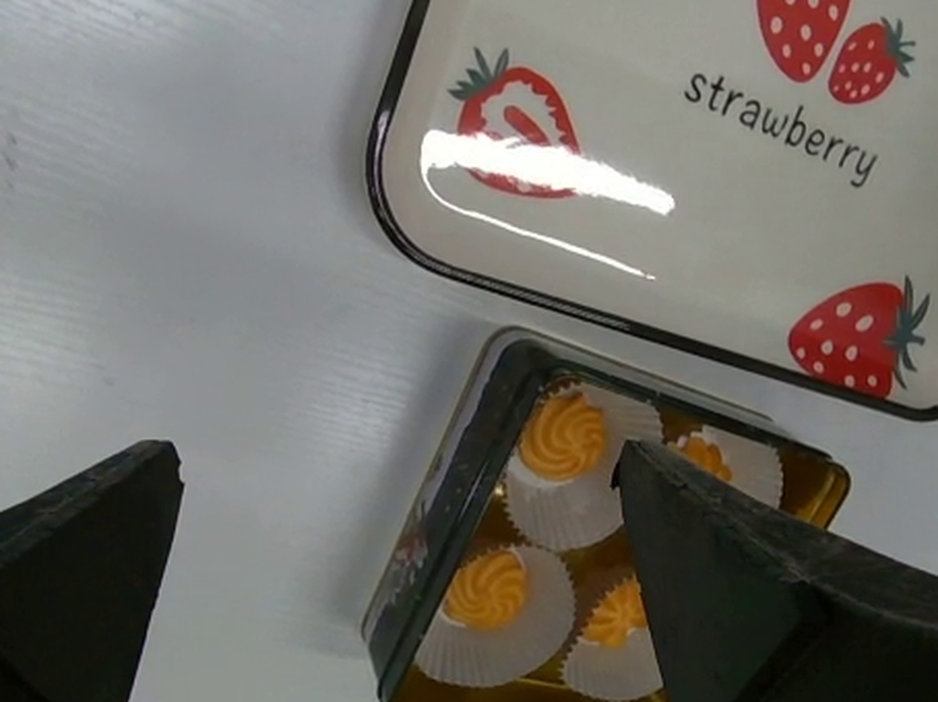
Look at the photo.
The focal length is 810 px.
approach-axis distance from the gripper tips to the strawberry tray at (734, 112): 21.6 cm
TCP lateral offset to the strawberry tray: 13.6 cm to the right
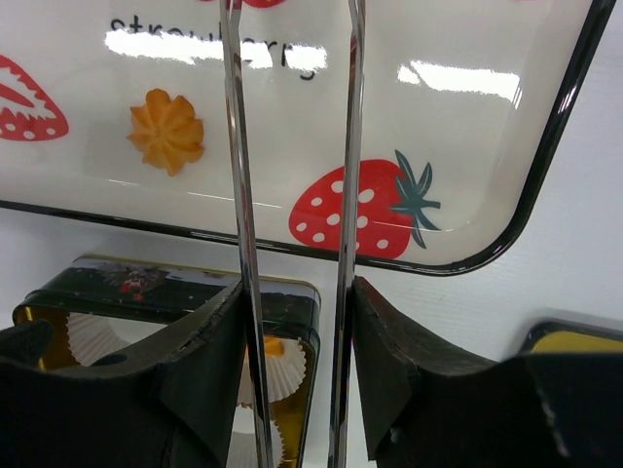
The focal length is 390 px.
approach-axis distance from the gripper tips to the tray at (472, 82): 10.2 cm
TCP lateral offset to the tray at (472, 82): 8.6 cm to the right
